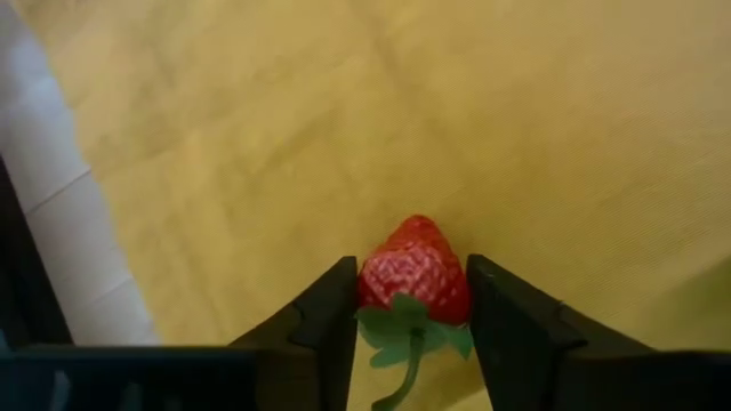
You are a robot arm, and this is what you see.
Tell me which of the surface at (136, 53) and the strawberry located at (414, 274) is more distant from the lens.
The surface at (136, 53).
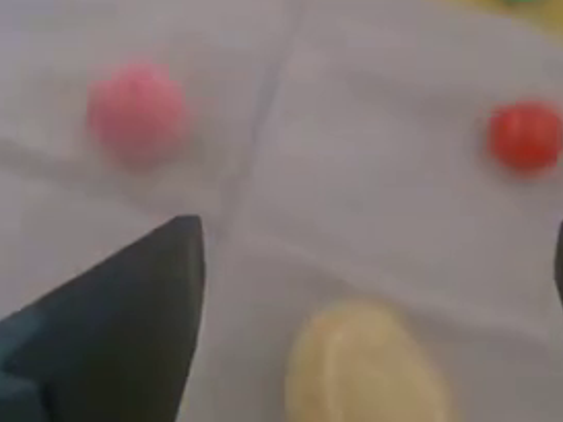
Tell me which of the surface at (283, 229) and the tan potato located at (368, 400) is more distant from the lens.
The surface at (283, 229).
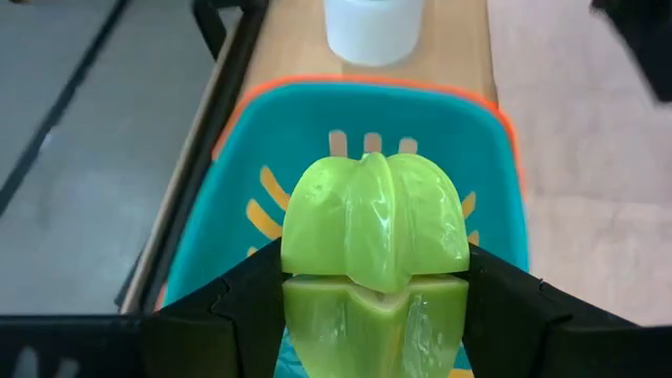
Tell me which of the surface at (596, 119) and the ribbed lime-green toy fruit located at (375, 252) is more distant from the lens.
The surface at (596, 119).
